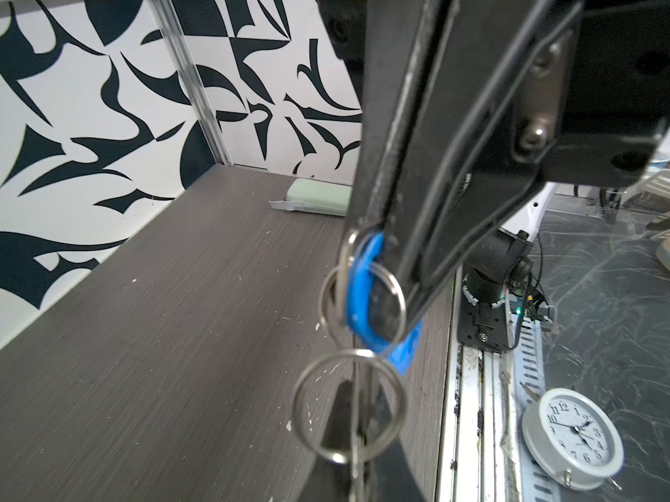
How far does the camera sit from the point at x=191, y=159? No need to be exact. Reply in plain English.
Looking through the camera, the point at x=191, y=159 is about 83 cm away.
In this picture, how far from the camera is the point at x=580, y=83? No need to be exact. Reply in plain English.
From the viewpoint of this photo, the point at x=580, y=83 is 7 cm away.
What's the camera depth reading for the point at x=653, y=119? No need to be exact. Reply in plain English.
The point at x=653, y=119 is at a depth of 7 cm.
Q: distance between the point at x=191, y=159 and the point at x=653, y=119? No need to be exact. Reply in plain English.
Between the point at x=191, y=159 and the point at x=653, y=119, the distance is 94 cm.
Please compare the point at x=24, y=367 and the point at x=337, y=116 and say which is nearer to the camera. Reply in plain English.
Between the point at x=24, y=367 and the point at x=337, y=116, the one closer to the camera is the point at x=24, y=367.
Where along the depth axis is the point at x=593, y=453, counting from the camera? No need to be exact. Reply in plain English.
The range from the camera to the point at x=593, y=453 is 28 cm.
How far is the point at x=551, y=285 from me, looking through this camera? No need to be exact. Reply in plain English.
Relative to the camera, the point at x=551, y=285 sits at a depth of 46 cm.
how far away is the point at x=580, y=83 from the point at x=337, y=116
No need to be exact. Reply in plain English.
The straight-line distance between the point at x=337, y=116 and the point at x=580, y=83 is 68 cm.
